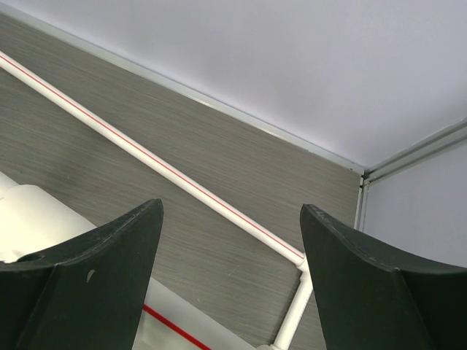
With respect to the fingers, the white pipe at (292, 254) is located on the right.
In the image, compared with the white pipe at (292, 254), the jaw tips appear higher.
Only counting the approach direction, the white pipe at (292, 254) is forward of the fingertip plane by 15 centimeters.
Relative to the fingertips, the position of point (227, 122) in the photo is higher.
